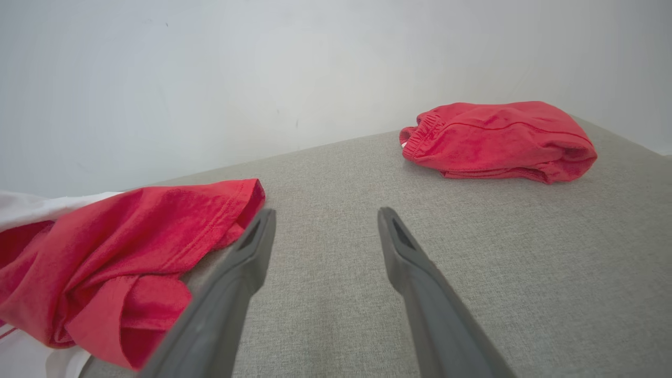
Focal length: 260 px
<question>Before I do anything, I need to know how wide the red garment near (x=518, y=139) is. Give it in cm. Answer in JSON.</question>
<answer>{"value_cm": 7.4}</answer>
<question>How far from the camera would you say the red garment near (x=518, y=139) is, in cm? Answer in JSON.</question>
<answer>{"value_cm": 21.8}</answer>
